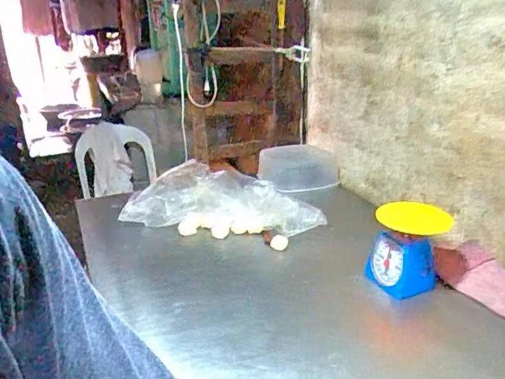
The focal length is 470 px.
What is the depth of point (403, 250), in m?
0.97
